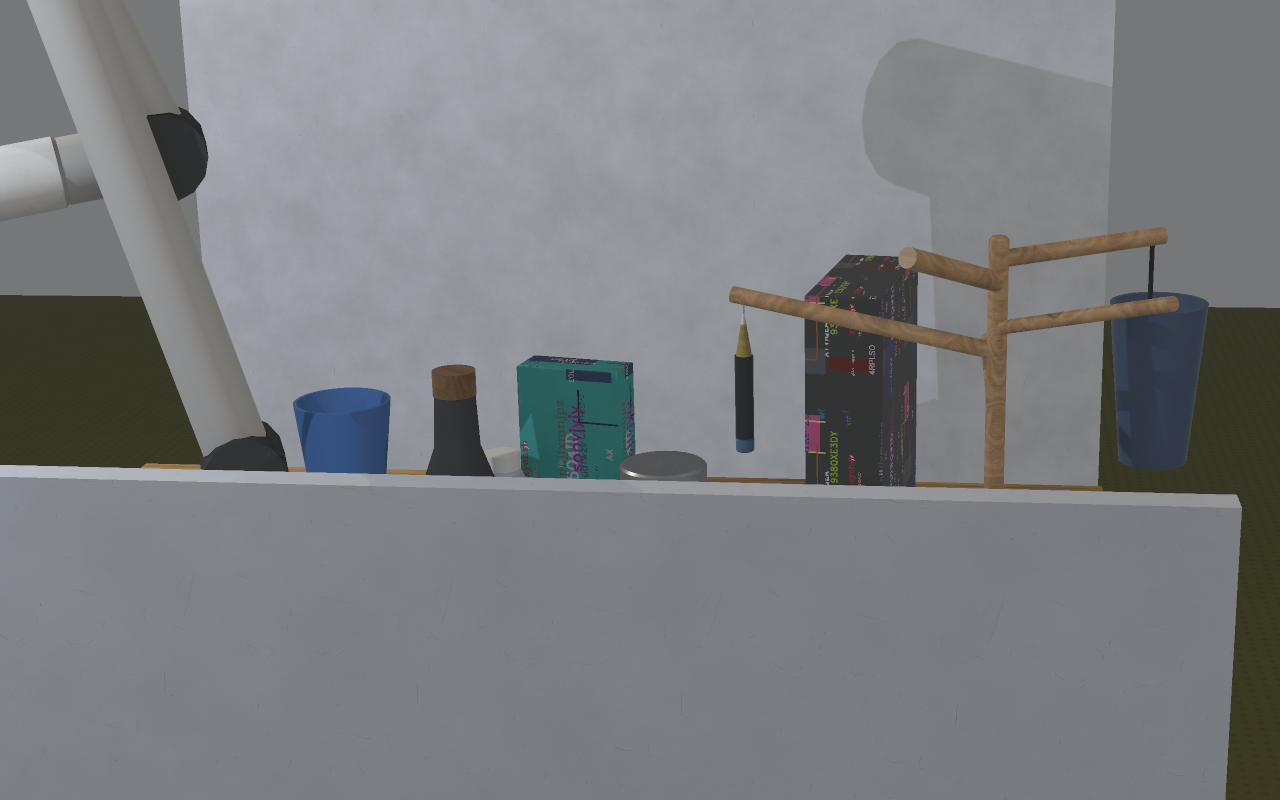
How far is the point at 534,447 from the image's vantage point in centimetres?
169.7

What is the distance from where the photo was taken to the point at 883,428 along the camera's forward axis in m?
1.655

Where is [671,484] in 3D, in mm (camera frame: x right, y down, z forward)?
(16, 43, 1038)

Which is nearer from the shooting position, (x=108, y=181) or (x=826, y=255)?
(x=108, y=181)

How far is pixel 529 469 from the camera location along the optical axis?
5.591 feet

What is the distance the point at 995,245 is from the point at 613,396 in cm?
42.2

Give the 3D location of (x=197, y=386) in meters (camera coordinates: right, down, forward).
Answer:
(-0.313, -0.010, 1.443)

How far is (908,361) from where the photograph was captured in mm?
1752

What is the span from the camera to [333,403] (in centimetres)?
180.6

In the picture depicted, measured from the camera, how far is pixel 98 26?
53.85 inches

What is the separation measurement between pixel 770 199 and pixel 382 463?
507mm

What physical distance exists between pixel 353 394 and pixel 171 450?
318.2 centimetres

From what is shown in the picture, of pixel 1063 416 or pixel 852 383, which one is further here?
pixel 1063 416

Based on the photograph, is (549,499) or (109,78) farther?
(109,78)

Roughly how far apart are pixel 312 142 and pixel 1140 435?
1.005 m

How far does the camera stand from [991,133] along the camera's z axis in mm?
1978

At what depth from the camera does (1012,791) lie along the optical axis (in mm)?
1039
